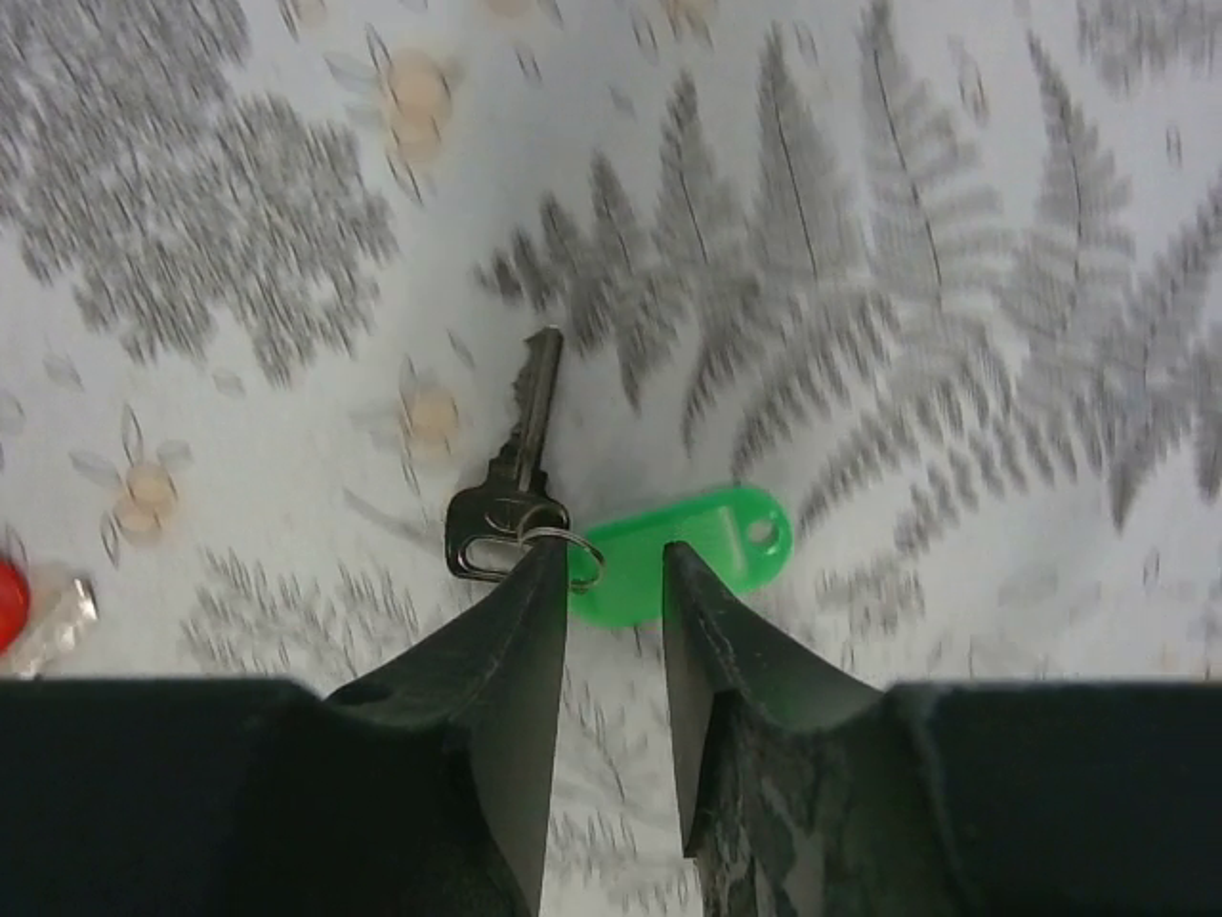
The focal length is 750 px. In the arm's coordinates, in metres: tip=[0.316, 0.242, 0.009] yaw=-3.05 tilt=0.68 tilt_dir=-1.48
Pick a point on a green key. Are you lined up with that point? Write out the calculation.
Green key: pixel (736, 526)
Spot straight below the gripper: (614, 556)
Gap right in the image ~ 0.024 m
Gap up in the image ~ 0.007 m
Image right, in the arm's axes = (cos(yaw), sin(yaw)) = (cos(-3.05), sin(-3.05)) = (-0.996, -0.091)
Image up, in the arm's axes = (-sin(yaw), cos(yaw)) = (0.091, -0.996)
Move = gap right * image right + gap up * image up = 0.024 * (-0.996, -0.091) + 0.007 * (0.091, -0.996) = (-0.023, -0.009) m
Target = tip + move = (0.316, 0.242) + (-0.023, -0.009) = (0.293, 0.233) m
Length of the move = sqrt((-0.023)**2 + (-0.009)**2) = 0.025 m
Lined up (within 0.02 m)? 0.025 >= 0.02, so no
